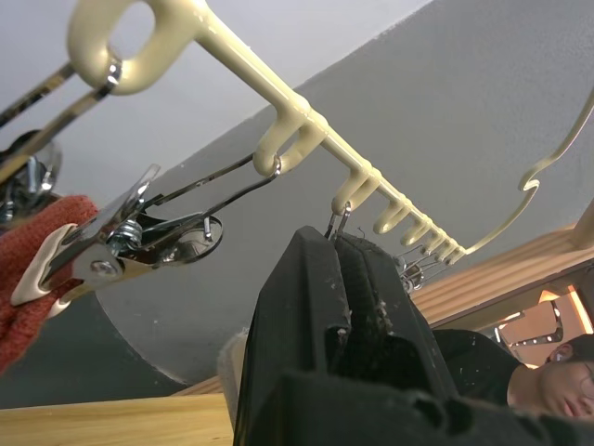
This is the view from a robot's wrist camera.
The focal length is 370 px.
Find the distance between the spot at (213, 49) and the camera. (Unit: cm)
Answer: 8.6 cm.
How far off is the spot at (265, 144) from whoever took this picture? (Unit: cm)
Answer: 11.5 cm.
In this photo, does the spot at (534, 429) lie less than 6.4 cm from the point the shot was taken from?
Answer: Yes.
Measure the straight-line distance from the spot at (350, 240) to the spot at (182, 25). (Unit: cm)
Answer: 6.1 cm.
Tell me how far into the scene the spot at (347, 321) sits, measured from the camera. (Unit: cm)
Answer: 6.3 cm.
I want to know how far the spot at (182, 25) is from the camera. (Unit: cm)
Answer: 8.0 cm.
